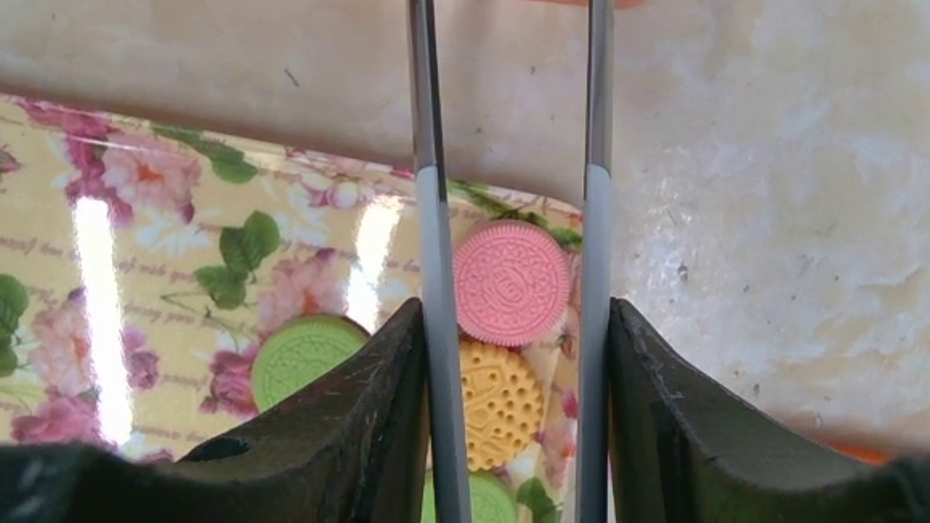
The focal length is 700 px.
Find the tray @ (72, 228) in the image. Is the orange cookie @ (501, 390) to the right or left of it?
right
Reply with right or left: which side of the green cookie @ (318, 340) is the tray @ (72, 228) on in the image?
left
Express, in the camera's frame, the shift needed to bring the green cookie @ (318, 340) to the location of the pink cookie @ (510, 268): left/right, up/down, forward/back. In m, please.
right 0.067 m, up 0.025 m, forward 0.004 m
If we drive the gripper forward 0.01 m, do the fingertips stop short of the point where they'd be even with the orange cookie @ (501, 390)? Return a boolean.
true
Say whether the pink cookie @ (510, 268) appears up or down from the orange cookie @ (501, 390) in the image.
up
